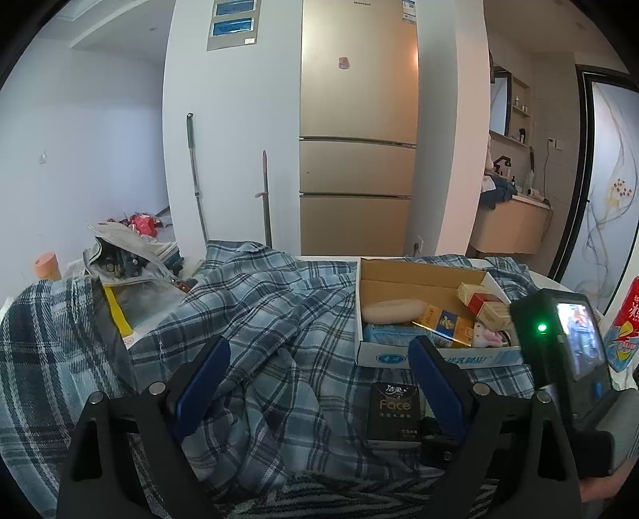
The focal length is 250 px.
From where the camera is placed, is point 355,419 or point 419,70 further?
point 419,70

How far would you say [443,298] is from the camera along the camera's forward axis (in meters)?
0.353

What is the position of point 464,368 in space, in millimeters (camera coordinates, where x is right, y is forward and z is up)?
(169, 233, -116)

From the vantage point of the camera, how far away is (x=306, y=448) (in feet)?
0.540

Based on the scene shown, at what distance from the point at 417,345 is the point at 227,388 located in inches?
6.87

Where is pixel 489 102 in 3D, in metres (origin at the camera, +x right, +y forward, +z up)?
(0.916, 0.844, 0.902)

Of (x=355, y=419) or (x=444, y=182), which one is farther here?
(x=444, y=182)

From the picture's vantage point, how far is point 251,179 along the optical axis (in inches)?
56.35

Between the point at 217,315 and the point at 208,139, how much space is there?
1.442 meters

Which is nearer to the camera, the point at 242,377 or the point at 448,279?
the point at 242,377

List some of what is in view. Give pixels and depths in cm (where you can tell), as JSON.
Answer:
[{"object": "fridge", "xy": [357, 132], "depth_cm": 89.5}, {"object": "red packet", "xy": [627, 323]}]

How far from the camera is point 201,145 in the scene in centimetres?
127.6

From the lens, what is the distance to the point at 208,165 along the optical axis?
1.352m

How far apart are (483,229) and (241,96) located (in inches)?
65.99

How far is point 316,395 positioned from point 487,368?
21.1 centimetres

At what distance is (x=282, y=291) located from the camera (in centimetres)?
34.8

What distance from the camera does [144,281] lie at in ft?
0.932

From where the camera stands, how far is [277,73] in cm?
110.1
